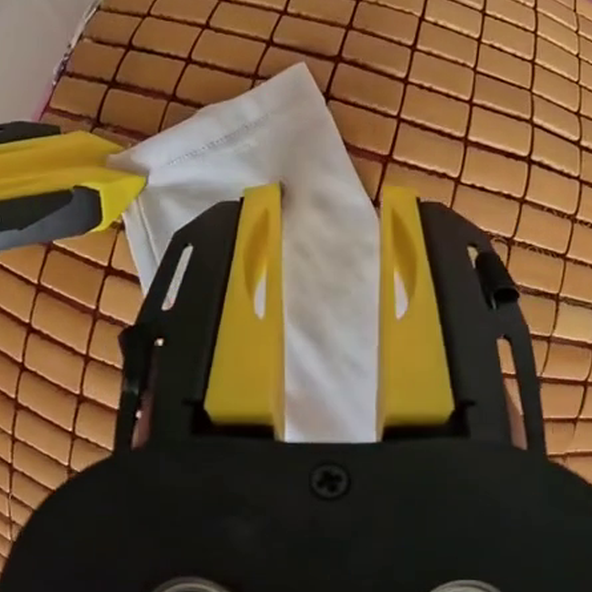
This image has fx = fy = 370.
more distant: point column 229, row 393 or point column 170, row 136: point column 170, row 136
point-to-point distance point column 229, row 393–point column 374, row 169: 15.4 cm
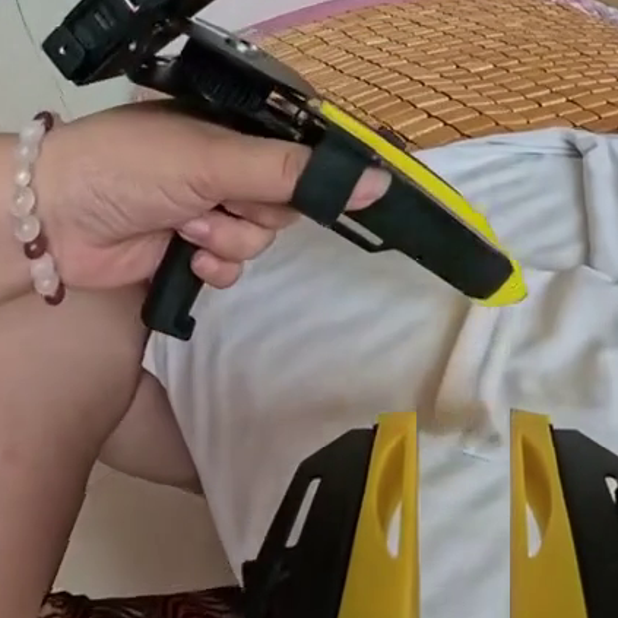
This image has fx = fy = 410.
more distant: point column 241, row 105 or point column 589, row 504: point column 241, row 105
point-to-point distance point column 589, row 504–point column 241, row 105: 15.8 cm
